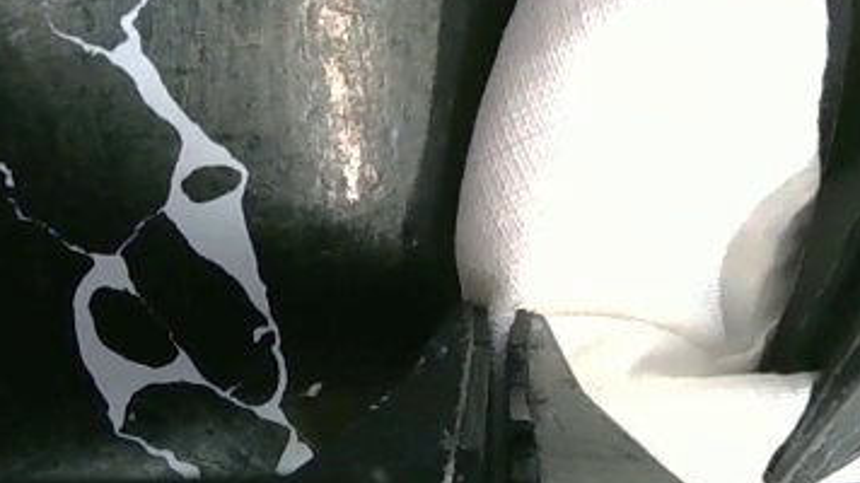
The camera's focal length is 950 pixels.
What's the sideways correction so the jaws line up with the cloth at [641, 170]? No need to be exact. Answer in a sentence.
The horizontal offset in the image from the tool tip to the cloth at [641, 170] is 2 centimetres to the right.
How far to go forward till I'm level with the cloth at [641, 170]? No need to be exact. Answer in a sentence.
Moving straight along its axis, the tool tip reaches the level of the cloth at [641, 170] after 2 centimetres.
